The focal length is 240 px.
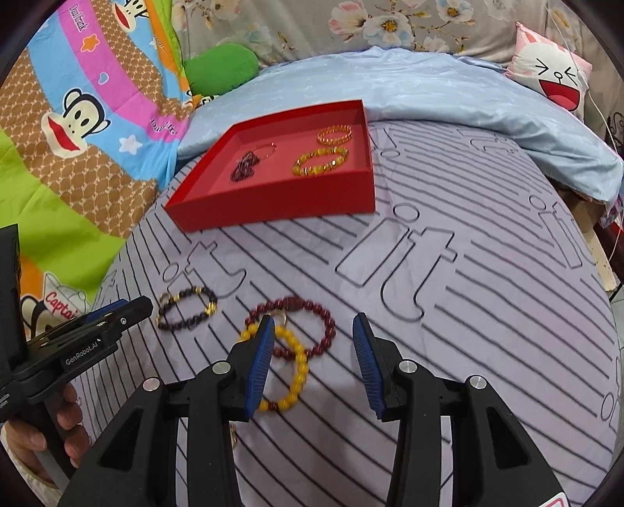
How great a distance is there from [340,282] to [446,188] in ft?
0.522

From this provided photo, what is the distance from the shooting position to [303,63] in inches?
30.46

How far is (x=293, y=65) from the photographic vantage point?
2.562ft

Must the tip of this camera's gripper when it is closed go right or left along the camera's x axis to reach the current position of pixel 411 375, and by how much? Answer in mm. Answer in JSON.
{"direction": "right", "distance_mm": 32}

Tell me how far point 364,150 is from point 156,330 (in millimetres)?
335

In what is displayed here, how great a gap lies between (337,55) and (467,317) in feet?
3.565

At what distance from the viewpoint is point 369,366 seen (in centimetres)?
8.6

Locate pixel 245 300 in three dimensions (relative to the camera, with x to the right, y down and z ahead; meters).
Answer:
(-0.059, 0.032, 0.201)

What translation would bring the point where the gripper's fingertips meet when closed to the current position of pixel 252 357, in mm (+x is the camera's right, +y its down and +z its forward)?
(-24, 0, -43)

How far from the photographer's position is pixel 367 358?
9.0 cm

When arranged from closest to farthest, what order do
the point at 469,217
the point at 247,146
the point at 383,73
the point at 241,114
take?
the point at 469,217 < the point at 247,146 < the point at 241,114 < the point at 383,73

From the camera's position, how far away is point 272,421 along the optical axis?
0.137 metres

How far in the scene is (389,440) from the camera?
11.3cm

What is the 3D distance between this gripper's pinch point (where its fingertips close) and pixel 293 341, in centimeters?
4.0

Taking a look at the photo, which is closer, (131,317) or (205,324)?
(131,317)

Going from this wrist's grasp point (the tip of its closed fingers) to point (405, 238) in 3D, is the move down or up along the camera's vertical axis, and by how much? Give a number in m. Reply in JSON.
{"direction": "up", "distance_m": 0.058}

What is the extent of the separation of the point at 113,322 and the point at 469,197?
1.104ft

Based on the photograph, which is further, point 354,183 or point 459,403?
point 354,183

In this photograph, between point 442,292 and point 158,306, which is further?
point 158,306

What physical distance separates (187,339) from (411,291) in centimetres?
19.4

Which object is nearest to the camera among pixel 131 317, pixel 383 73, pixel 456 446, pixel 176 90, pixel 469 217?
pixel 456 446

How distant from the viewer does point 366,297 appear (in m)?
0.177

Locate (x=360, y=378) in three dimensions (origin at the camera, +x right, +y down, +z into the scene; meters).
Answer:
(0.031, 0.076, 0.143)

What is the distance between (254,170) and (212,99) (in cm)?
74.5

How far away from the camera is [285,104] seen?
0.427 m

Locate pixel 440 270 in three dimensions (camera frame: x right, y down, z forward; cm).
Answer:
(10.1, 0.6, 17.3)

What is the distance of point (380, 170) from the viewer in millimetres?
265
